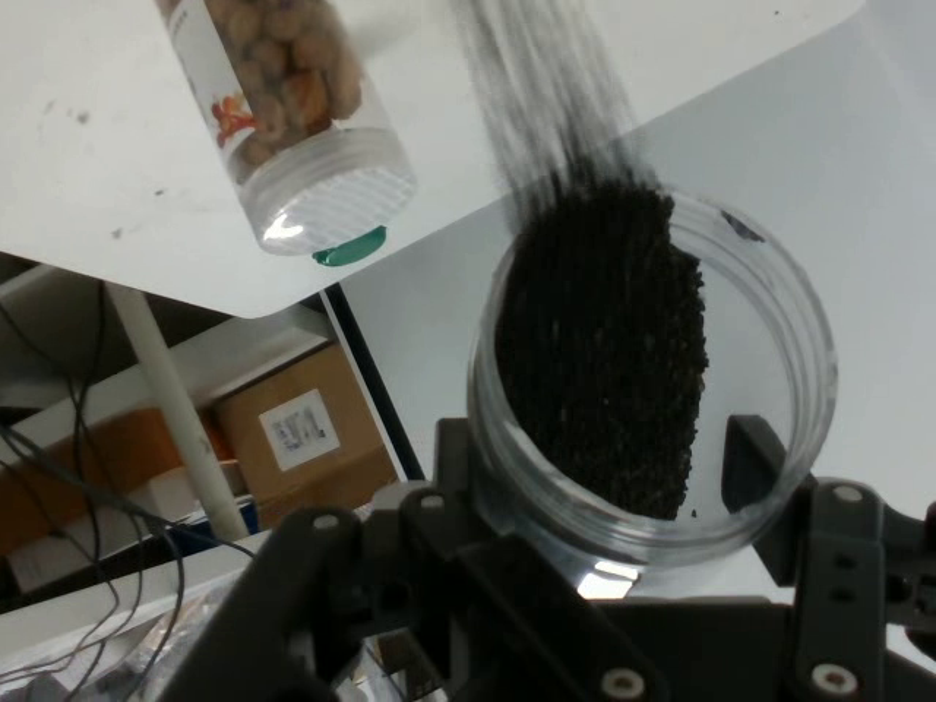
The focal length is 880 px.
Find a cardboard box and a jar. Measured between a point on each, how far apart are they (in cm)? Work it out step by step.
Cardboard box: at (300, 430), depth ≈ 130.0 cm
Jar: at (313, 157), depth ≈ 30.7 cm
Gap across the image ≈ 26.9 cm
Depth gap = 130.0 − 30.7 = 99.3 cm
Distance = √(gap across the image² + depth gap²) = √(26.9² + 99.3²) = 102.9 cm
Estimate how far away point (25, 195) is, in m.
0.456
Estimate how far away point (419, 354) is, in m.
0.943
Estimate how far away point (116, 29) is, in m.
0.370
